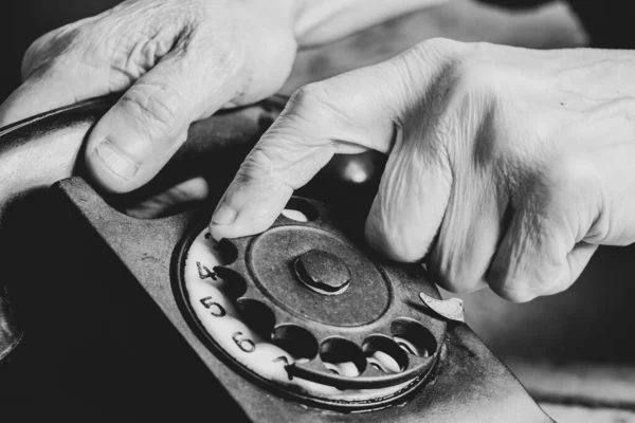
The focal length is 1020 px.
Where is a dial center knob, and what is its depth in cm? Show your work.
Position in the image: (318, 276)
Edge pixels: (249, 246), (387, 306)
Apparent size = √((387 - 249)² + (306 - 246)²) = 150 px
Physical size ≈ 4.3 cm
Distance = focal length × physical size / apparent size = 1020 × 4.3 / 150 = 29.2 cm
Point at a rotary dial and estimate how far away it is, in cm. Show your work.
Position in the image: (313, 308)
Edge pixels: (180, 259), (436, 356)
Apparent size = √((436 - 180)² + (356 - 259)²) = 274 px
Physical size ≈ 7.6 cm
Distance = focal length × physical size / apparent size = 1020 × 7.6 / 274 = 28.3 cm
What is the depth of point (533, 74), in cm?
32.4
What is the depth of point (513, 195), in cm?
31.1
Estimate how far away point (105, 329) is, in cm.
27.8
